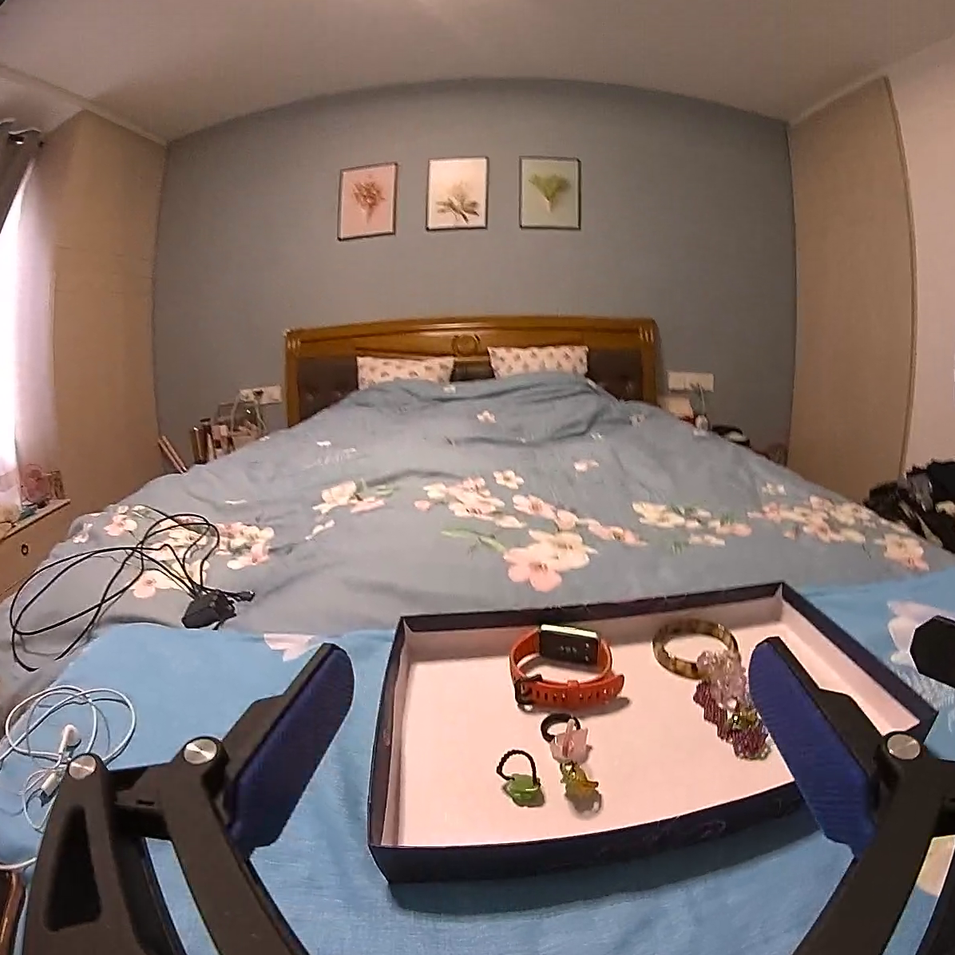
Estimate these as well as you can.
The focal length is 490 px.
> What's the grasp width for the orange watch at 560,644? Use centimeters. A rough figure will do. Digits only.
7
